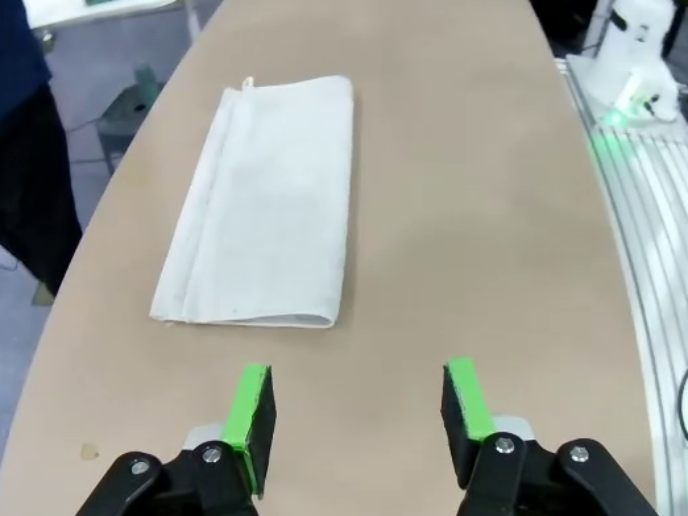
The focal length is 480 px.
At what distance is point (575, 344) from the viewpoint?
401mm

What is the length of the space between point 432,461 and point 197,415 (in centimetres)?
20.0

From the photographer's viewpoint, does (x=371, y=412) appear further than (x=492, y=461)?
Yes

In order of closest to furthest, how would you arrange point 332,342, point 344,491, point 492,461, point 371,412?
point 492,461 → point 344,491 → point 371,412 → point 332,342

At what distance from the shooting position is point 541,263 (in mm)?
453

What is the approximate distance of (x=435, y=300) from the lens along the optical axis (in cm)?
43.6

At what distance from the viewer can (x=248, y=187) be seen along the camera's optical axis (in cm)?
52.5

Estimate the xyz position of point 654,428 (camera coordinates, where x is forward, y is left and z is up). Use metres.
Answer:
(0.474, -0.379, -0.210)

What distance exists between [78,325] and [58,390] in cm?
7.1

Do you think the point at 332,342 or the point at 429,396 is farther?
the point at 332,342

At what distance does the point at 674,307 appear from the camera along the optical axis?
0.566 m

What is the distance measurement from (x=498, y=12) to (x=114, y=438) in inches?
34.27

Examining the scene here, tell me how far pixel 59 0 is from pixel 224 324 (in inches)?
44.55

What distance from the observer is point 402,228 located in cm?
48.6

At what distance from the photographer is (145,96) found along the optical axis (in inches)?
53.68

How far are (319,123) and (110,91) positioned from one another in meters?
2.182

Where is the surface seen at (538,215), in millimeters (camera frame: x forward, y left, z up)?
(488, -210, 46)

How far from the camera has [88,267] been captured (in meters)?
0.476

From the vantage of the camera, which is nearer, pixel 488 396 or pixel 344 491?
pixel 344 491

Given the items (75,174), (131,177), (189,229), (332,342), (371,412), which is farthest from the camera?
(75,174)

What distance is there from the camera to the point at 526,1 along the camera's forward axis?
2.600 ft

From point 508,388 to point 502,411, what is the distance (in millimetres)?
21

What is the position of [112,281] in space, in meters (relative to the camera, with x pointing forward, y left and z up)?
(0.465, 0.244, -0.024)
